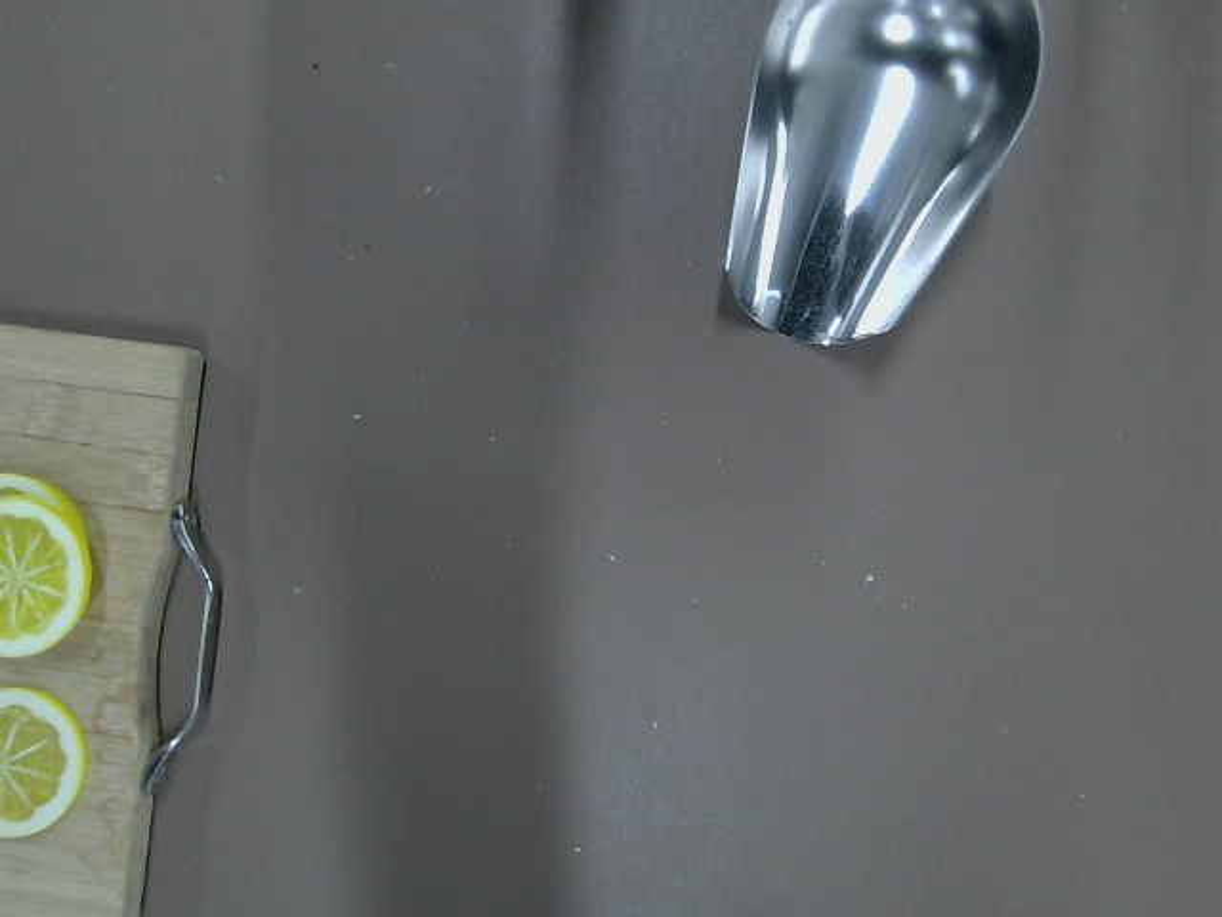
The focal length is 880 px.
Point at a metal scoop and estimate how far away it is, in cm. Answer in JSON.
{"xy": [877, 170], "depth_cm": 32.9}
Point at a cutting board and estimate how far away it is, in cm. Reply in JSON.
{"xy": [96, 423], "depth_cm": 34.5}
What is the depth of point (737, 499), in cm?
35.5
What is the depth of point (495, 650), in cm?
35.9
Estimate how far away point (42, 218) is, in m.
0.362
